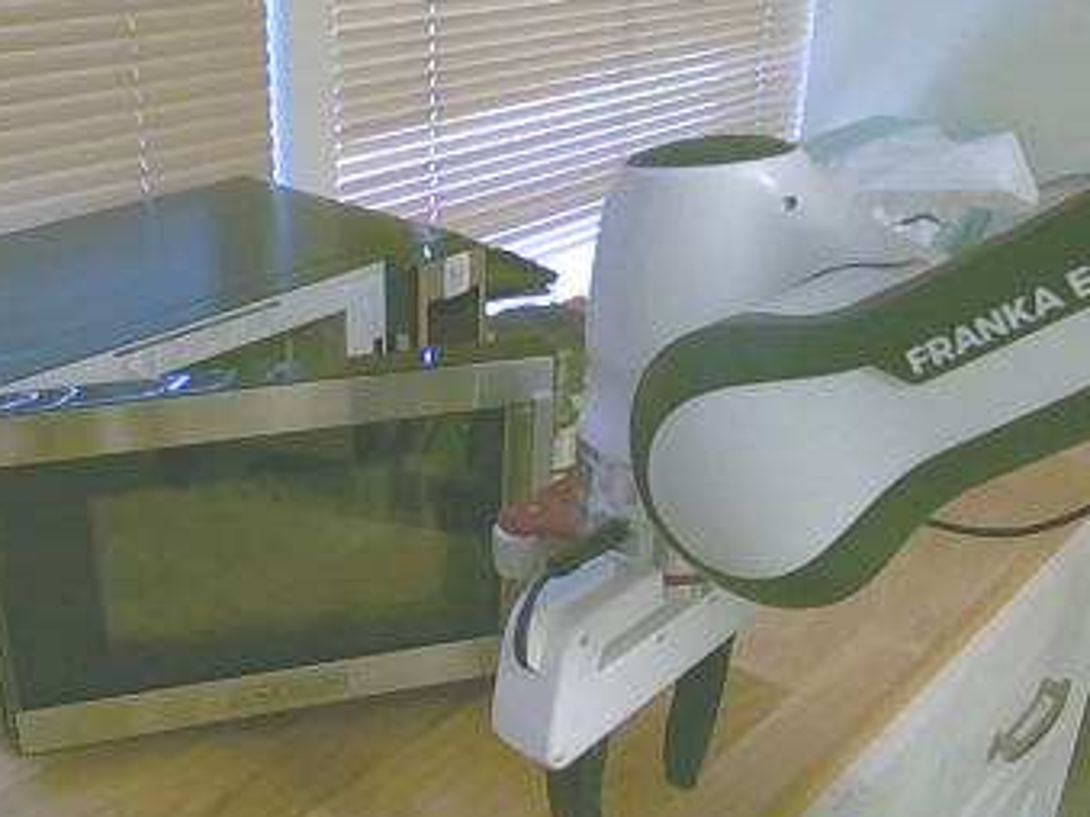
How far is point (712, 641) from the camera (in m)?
0.617
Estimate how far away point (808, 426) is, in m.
0.389
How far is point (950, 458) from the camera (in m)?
0.372
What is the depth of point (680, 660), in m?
0.598
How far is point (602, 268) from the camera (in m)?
0.525
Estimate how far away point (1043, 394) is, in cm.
35.5
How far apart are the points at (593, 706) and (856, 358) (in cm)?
22.8
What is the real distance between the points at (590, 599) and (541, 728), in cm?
5.7
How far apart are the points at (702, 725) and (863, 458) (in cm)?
31.2
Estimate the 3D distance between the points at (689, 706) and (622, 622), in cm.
14.1
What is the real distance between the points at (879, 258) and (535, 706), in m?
0.224
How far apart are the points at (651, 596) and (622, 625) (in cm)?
2.1
